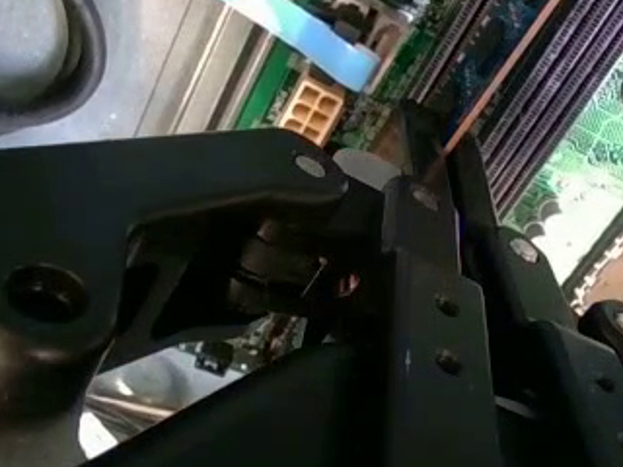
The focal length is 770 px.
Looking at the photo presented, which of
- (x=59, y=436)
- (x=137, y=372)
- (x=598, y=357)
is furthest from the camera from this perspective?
(x=137, y=372)

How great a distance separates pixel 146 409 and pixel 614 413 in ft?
0.598

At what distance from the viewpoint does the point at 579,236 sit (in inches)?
7.53

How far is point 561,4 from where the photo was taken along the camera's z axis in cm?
15.6

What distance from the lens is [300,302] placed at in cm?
11.5

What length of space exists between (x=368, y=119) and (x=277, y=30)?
1.34 inches

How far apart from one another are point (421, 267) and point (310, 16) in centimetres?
7.2

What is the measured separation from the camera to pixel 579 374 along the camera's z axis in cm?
9.0

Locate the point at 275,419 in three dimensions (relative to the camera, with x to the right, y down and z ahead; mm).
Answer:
(-3, 18, 78)

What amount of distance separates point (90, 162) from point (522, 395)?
59 mm

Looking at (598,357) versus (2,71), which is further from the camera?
(2,71)

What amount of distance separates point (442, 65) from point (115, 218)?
0.101 metres

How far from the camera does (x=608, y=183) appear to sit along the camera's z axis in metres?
0.183

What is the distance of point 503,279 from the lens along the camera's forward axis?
0.113 metres

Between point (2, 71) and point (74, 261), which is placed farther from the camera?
point (2, 71)

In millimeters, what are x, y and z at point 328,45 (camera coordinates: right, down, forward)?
(3, -37, 150)

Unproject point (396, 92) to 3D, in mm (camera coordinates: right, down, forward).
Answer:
(19, -32, 173)

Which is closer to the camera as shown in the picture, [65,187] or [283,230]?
[65,187]

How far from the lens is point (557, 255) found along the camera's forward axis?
0.640 feet

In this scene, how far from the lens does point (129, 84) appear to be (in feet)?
0.641

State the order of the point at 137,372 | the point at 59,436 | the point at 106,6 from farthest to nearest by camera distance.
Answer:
the point at 137,372 → the point at 106,6 → the point at 59,436

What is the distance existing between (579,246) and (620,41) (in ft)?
0.189

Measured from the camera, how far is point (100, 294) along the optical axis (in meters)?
0.073
